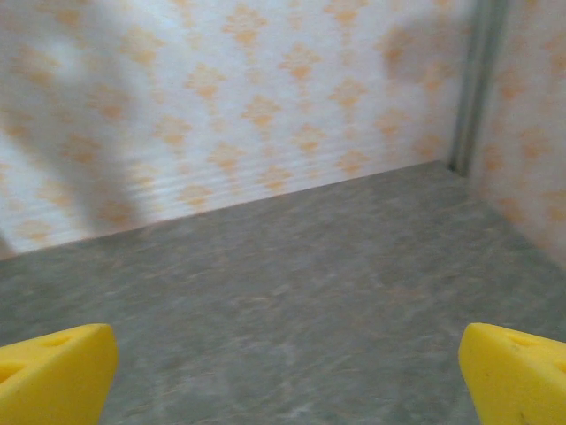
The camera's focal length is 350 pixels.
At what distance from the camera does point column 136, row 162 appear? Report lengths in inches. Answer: 22.0 in.
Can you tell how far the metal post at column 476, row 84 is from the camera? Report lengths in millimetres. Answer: 542 mm.
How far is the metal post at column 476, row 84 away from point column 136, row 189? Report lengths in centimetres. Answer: 58.0 cm.
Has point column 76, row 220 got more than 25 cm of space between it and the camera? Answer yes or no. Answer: Yes.
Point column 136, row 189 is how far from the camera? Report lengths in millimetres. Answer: 585 mm.
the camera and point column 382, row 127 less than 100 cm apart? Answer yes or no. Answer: Yes.
